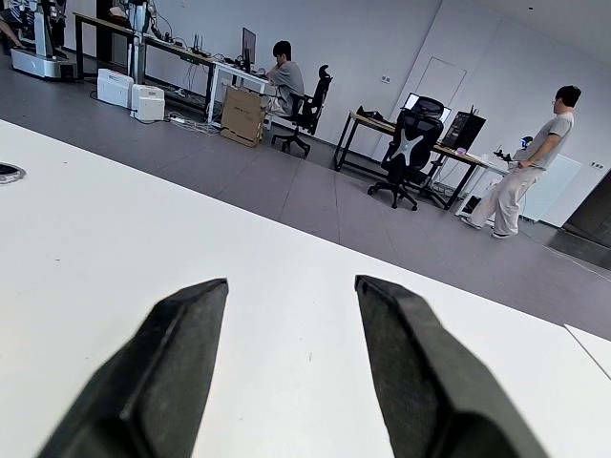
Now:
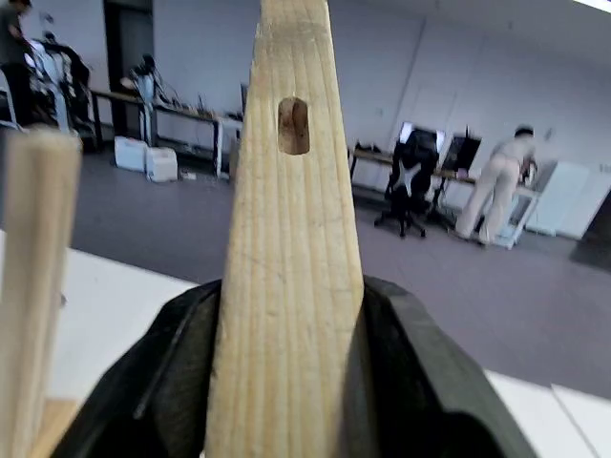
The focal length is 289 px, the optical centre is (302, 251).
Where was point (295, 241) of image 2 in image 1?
moved
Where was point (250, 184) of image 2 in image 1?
moved
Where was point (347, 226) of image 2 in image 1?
moved
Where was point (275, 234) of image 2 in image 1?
moved
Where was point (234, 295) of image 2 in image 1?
moved
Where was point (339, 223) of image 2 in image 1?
moved
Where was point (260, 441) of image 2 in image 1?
out of view
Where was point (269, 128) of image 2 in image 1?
moved
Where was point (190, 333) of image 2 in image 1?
on the gripper
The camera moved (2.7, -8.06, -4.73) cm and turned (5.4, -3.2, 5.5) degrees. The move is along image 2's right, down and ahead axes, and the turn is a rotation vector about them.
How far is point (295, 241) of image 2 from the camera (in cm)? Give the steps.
In image 1: it moved, so can't triangulate
Depth by eye ≈ 8.4 cm
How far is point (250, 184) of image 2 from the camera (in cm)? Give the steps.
In image 1: it moved, so can't triangulate
Depth by eye ≈ 9.1 cm
